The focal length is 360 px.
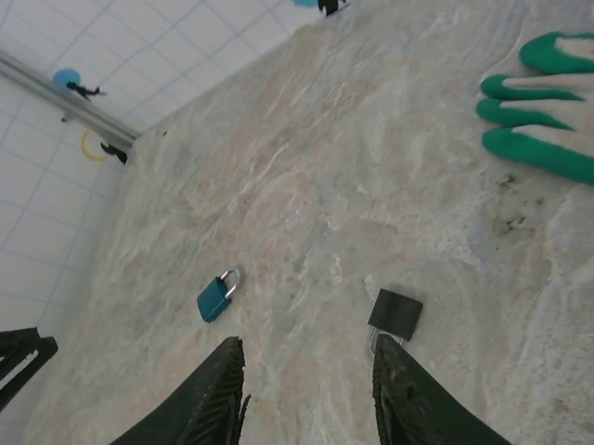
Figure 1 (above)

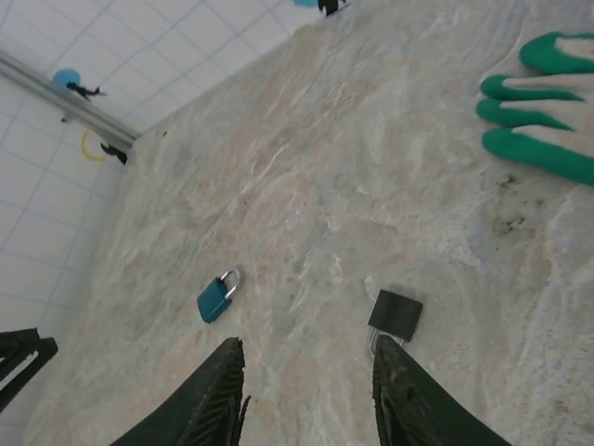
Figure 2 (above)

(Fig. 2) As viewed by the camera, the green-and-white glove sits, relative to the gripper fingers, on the right.
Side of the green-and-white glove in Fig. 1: right.
